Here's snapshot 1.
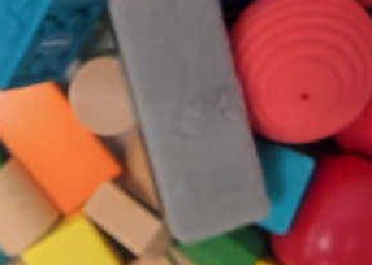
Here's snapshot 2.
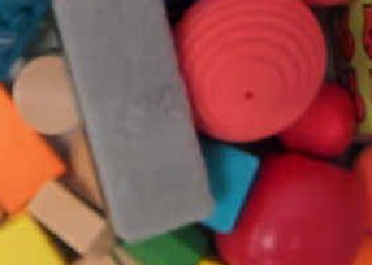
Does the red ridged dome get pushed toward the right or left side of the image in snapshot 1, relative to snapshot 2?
Right
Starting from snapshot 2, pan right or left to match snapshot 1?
Left
